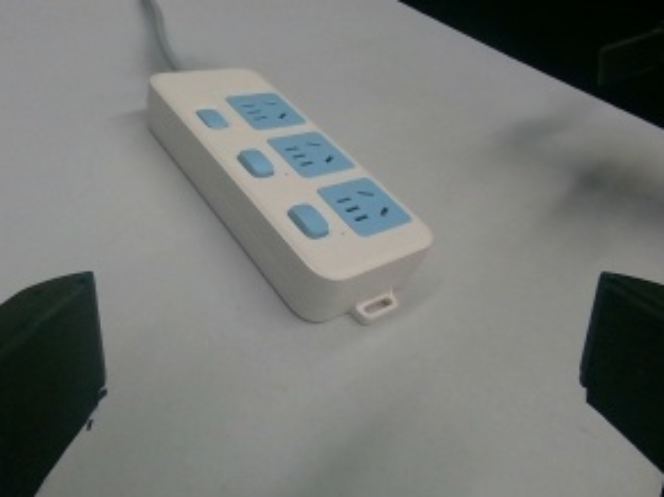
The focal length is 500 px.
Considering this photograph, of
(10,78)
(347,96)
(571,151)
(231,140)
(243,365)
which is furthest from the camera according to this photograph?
(571,151)

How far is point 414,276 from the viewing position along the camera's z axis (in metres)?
0.244

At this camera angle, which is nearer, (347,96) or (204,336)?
(204,336)

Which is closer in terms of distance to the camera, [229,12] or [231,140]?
[231,140]

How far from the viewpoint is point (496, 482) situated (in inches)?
6.90

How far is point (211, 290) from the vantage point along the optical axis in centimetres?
20.0

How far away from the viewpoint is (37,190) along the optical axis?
0.694 feet

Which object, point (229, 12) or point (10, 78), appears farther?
point (229, 12)

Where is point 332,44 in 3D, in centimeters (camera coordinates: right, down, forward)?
(-0.1, -18.4, 44.7)

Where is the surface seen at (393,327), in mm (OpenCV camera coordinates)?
(26, 34, 215)

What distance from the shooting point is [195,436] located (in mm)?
154

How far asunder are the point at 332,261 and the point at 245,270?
43 millimetres

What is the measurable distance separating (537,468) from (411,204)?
15.3 centimetres

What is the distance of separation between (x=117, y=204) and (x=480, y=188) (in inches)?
8.81

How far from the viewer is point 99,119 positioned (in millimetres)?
264

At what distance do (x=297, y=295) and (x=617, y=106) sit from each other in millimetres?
559

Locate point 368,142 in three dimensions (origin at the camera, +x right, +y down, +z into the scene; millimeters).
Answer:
(24, -71, 332)

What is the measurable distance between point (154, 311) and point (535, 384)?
16.1cm

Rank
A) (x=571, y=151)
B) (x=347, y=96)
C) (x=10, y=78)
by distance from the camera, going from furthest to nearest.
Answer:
(x=571, y=151)
(x=347, y=96)
(x=10, y=78)

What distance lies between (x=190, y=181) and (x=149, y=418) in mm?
130

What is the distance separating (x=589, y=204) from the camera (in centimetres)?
35.8

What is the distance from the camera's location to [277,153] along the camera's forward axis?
238 mm

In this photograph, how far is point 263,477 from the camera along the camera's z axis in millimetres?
151
